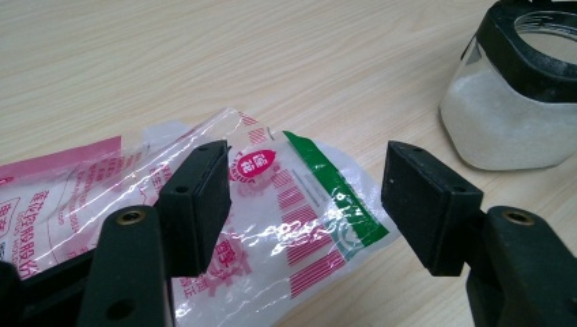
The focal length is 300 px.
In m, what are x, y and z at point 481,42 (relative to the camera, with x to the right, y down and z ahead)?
(0.116, -0.073, 0.177)

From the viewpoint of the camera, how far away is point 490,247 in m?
0.07

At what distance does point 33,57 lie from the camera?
29.3 cm

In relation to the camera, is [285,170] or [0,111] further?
[0,111]

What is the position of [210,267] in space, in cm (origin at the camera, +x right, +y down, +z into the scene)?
(-3.6, 4.7, 13.5)

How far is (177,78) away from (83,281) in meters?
0.24

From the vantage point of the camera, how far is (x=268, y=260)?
0.431 ft

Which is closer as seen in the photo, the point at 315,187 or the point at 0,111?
the point at 315,187

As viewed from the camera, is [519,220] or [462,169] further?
[462,169]

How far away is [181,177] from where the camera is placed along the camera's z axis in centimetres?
8.1

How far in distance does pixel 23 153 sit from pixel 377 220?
258mm

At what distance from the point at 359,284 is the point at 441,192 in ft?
0.35

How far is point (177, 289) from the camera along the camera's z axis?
13.2 cm

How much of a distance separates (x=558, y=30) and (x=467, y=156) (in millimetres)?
91

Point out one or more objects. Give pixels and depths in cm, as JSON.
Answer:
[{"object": "bag", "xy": [285, 205], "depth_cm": 14.5}]

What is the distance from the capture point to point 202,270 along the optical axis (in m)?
0.08

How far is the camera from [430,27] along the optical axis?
314 millimetres

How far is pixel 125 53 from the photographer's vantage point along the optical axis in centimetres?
29.5
